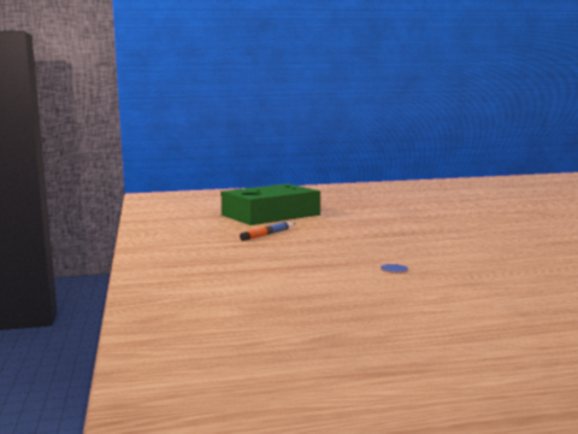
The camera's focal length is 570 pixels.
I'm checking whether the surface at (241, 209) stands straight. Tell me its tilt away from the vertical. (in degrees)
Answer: 0°
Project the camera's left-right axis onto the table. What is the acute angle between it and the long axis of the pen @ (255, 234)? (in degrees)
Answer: 49°
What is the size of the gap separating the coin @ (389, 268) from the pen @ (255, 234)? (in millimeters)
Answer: 166 mm
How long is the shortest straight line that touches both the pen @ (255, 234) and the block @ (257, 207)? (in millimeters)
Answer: 40 mm
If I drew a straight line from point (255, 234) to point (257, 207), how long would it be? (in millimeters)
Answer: 77 mm
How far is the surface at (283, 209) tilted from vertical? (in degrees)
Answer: 0°
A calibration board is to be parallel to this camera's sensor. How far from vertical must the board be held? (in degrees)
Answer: 12°
